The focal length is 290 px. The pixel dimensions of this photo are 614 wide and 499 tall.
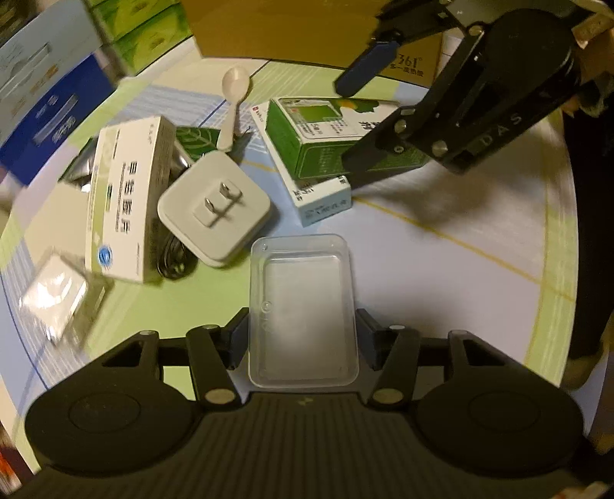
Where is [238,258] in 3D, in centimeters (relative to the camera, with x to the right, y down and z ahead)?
(-4.7, 0.9, 19.8)

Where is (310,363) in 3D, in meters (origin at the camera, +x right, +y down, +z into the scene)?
(0.003, 0.066, 0.151)

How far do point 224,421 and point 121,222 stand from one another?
7.10 inches

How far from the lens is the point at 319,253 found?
0.595 ft

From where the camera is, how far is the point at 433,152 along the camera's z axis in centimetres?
11.1

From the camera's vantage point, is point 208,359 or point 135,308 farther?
point 135,308

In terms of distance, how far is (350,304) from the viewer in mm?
166

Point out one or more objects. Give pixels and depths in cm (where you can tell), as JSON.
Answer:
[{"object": "clear plastic tub", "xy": [301, 303]}, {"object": "white medicine box", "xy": [127, 199], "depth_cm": 17.7}]

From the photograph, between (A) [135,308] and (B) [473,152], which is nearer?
(B) [473,152]

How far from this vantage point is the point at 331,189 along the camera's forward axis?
0.18 m

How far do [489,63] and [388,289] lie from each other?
14.2 centimetres

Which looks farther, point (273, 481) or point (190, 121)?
point (190, 121)

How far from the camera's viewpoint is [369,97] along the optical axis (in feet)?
0.87

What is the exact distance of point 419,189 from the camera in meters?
0.21

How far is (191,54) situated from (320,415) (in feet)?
1.67

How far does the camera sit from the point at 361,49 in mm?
257

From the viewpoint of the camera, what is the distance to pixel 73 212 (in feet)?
0.73

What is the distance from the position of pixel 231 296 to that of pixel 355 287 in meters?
0.08
